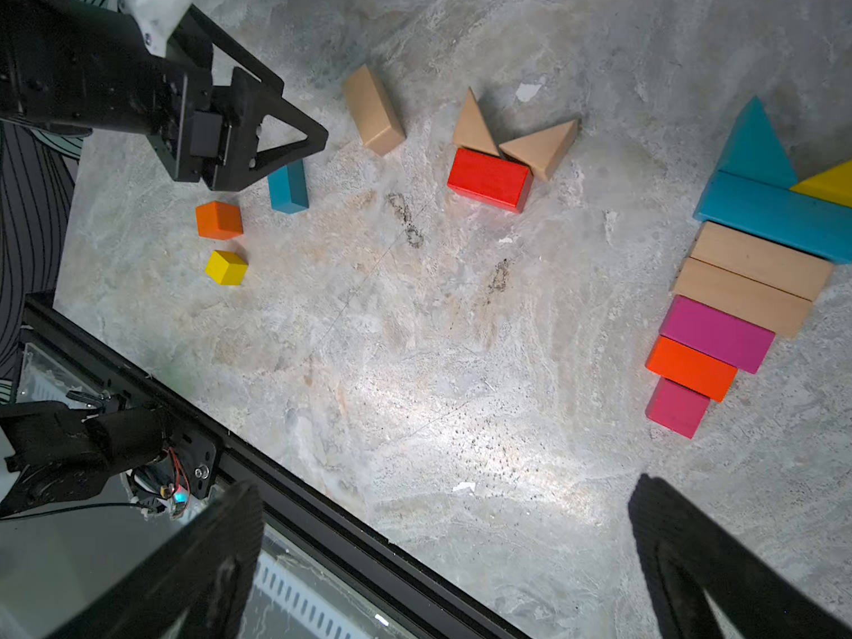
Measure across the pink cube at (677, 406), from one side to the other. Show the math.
Actual span ≈ 2.9 cm
Edge pixels: (668, 428), (686, 388)
Apparent span = √((686 − 668)² + (428 − 388)²) = 44 px
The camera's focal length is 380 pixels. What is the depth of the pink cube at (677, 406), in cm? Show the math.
Distance from the camera = focal length × actual span / apparent span = 380 × 2.9 / 44 = 25.0 cm
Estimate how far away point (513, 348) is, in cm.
31.4
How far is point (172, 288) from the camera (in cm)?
43.6
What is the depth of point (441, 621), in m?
0.34
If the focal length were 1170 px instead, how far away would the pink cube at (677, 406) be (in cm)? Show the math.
Distance from the camera = focal length × actual span / apparent span = 1170 × 2.9 / 44 = 77.1 cm
